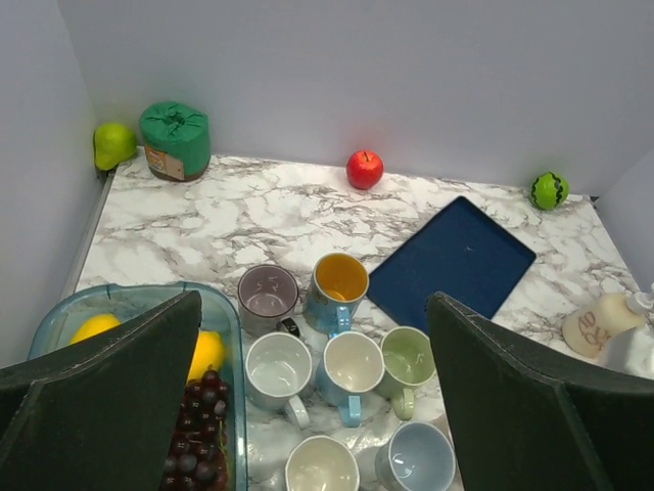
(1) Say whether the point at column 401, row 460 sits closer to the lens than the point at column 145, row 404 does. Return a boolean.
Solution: false
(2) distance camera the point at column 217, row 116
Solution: 30.8 in
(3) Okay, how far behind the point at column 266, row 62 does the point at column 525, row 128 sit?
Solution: 5.9 in
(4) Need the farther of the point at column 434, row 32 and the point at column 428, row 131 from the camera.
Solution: the point at column 428, row 131
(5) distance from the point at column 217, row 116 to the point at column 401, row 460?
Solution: 26.7 in
